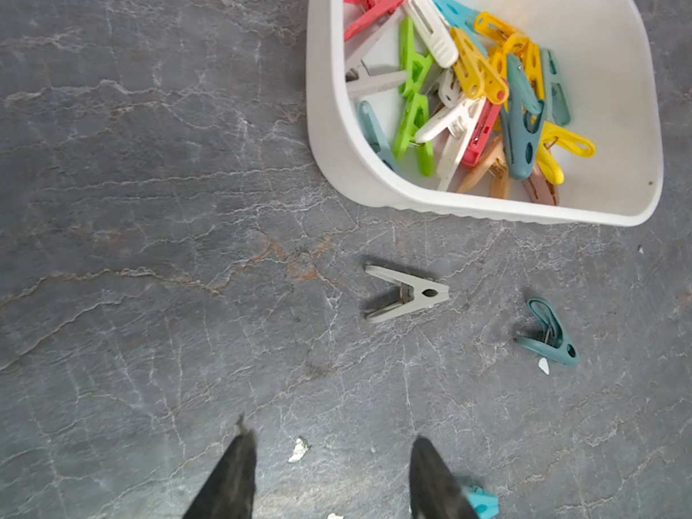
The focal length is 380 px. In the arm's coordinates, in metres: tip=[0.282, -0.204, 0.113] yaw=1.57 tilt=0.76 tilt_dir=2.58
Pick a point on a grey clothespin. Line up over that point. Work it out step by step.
Grey clothespin: pixel (424, 293)
Where the gripper would land: (235, 378)
Offset right in the picture ≈ 0.109 m
Offset up in the picture ≈ 0.038 m
Picture right, in the arm's axes = (cos(yaw), sin(yaw)) = (cos(1.57), sin(1.57)) = (0.001, 1.000)
Picture up, in the arm's axes = (-sin(yaw), cos(yaw)) = (-1.000, 0.001)
Move = offset right * picture right + offset up * picture up = 0.109 * (0.001, 1.000) + 0.038 * (-1.000, 0.001) = (-0.038, 0.109) m
Goal = tip + move = (0.282, -0.204) + (-0.038, 0.109) = (0.244, -0.095) m
Length of the move = sqrt((-0.038)^2 + 0.109^2) = 0.115 m
Already lined up (within 0.02 m)? 0.115 >= 0.02, so no
